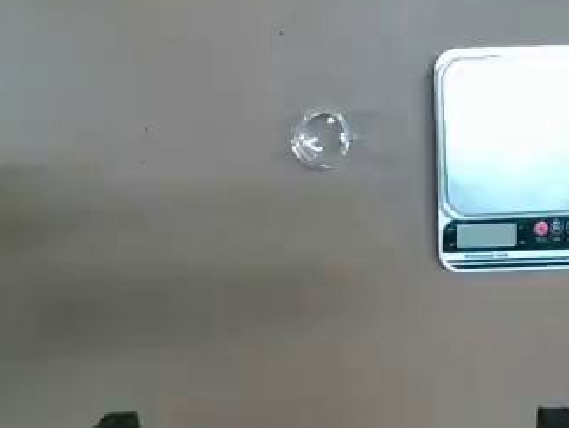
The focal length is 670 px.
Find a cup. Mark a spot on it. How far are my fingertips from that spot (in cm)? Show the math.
Where the fingertips would meet: pixel (345, 413), depth ≈ 15.6 cm
Cup: pixel (320, 139), depth ≈ 62.5 cm
Forward = object depth - fingertip depth = 62.5 - 15.6 = 46.9 cm
Right of the fingertips ≈ -4.9 cm
Down from the fingertips ≈ -9.0 cm
Total distance = √(forward² + right² + down²) = √(46.9² + (-4.9)² + (-9.0)²) = 48.0 cm
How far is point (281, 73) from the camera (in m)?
0.618
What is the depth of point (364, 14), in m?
0.612
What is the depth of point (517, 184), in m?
0.598
